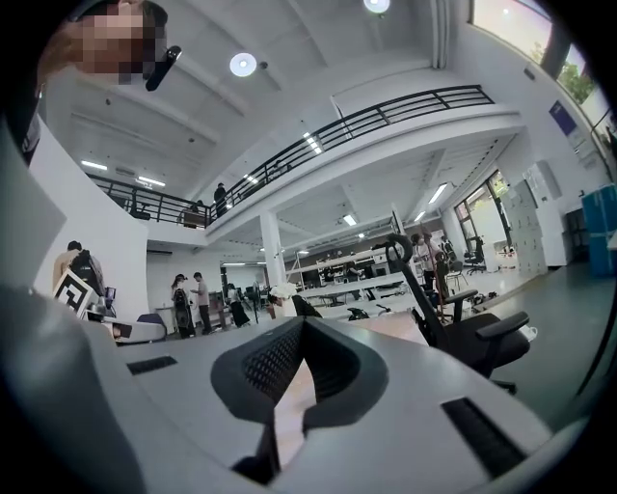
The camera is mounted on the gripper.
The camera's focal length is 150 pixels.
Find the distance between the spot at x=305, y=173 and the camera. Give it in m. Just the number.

2.23

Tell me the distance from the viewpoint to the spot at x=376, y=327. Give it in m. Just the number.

0.52

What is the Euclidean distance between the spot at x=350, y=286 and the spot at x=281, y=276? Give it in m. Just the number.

1.16

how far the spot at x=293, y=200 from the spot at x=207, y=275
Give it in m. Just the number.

4.29

